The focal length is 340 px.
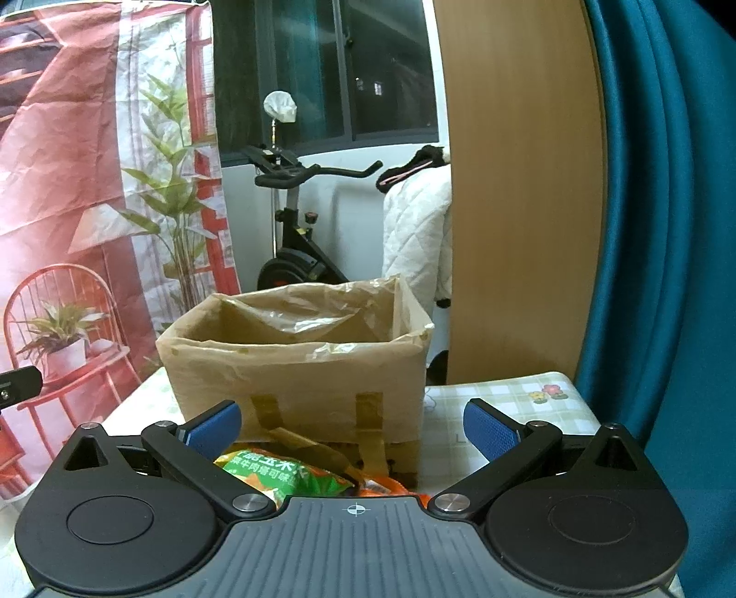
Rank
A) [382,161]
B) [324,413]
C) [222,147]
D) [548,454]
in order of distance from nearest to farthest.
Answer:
[548,454] → [324,413] → [382,161] → [222,147]

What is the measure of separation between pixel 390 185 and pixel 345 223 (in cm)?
51.6

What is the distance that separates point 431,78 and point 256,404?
140.5 cm

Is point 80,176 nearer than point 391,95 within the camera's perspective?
Yes

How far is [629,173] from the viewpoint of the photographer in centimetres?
39.1

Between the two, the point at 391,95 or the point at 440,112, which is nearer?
the point at 440,112

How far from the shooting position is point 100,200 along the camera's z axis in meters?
0.76

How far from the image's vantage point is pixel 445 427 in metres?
0.51

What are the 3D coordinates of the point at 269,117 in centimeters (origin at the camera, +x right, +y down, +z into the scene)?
(-46.7, -110.6, 157.6)

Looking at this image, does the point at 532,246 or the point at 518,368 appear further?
the point at 518,368

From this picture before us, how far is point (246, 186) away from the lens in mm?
1550

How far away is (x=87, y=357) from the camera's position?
2.689 feet

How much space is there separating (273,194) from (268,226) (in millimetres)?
173

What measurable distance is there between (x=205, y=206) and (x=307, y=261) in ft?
1.53

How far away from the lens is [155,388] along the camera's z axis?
649mm

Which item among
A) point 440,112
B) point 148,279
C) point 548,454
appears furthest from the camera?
point 440,112

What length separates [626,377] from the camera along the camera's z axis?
1.593ft

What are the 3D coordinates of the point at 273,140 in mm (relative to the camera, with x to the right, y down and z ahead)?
(-436, -960, 1591)

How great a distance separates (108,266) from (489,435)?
1104mm

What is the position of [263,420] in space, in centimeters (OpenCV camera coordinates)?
(-10.2, 10.8, 36.2)

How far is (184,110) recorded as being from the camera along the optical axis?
2.941 ft

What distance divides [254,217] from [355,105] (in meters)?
0.76

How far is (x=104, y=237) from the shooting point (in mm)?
807
